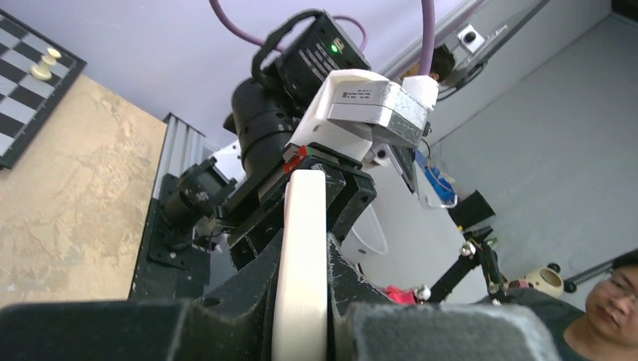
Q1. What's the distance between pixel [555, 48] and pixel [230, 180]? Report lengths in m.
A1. Roughly 3.3 metres

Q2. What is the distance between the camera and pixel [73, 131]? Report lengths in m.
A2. Roughly 0.5 metres

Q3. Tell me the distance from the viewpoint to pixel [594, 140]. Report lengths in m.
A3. Roughly 2.4 metres

